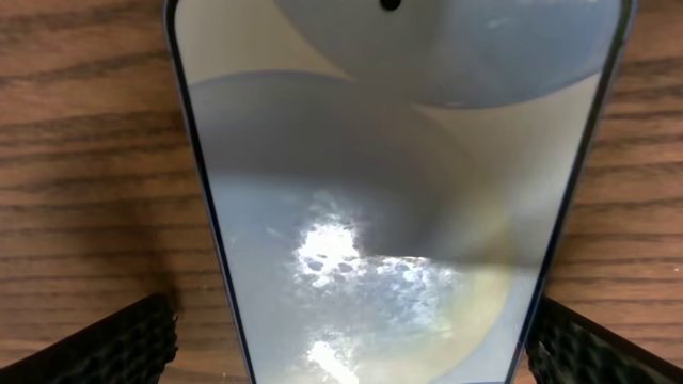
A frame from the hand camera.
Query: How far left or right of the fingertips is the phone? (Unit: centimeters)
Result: right: 1.0 cm
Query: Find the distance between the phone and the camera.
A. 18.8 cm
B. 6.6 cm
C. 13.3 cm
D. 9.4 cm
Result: B
